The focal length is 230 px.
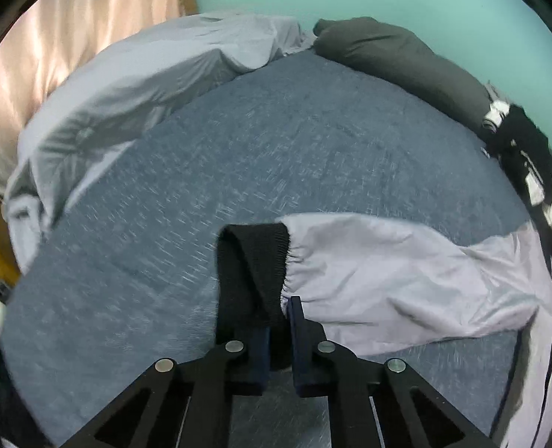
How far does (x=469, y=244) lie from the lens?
0.257m

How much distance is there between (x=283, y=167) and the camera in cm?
30.2

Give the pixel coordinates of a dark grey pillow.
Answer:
[400,58]

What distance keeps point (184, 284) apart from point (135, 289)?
0.175 feet

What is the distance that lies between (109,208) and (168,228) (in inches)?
3.97

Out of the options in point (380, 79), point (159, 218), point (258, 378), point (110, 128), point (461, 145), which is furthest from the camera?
point (380, 79)

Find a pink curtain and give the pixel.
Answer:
(55, 43)

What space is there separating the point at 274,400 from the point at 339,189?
25.1 centimetres

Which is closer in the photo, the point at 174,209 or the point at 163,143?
the point at 174,209

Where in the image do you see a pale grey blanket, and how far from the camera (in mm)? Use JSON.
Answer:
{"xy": [129, 88], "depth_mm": 284}

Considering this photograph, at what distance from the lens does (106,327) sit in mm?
158

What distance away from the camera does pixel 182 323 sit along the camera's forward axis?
176 mm

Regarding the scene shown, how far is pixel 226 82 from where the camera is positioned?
467 millimetres

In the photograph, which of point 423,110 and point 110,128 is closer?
point 110,128

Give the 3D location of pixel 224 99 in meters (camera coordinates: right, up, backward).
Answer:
(-0.105, 0.256, -0.410)

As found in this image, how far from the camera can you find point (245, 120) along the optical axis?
1.193 feet

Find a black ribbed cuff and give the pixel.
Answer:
[255,255]

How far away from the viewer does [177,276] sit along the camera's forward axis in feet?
0.661

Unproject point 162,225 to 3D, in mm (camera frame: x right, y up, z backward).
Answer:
(-127, -1, -232)

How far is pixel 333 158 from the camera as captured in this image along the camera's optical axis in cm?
32.5

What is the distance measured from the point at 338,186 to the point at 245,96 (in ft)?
0.959
